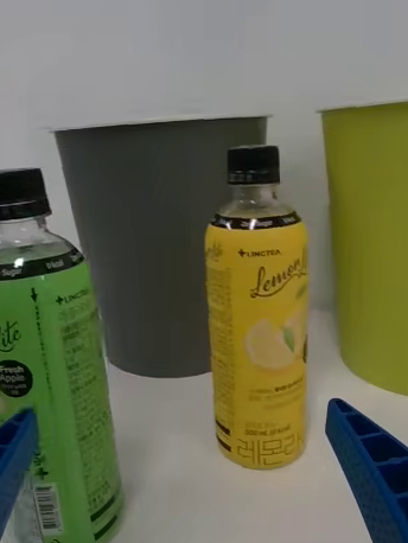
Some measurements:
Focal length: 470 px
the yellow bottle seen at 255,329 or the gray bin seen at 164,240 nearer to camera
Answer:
yellow bottle
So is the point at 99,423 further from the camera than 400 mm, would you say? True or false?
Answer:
False
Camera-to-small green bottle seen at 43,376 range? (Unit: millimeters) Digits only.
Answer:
209
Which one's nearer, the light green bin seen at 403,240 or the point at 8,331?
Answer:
point at 8,331
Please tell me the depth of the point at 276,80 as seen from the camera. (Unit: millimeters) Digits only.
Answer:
508
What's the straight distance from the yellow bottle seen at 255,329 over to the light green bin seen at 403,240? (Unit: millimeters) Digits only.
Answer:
144
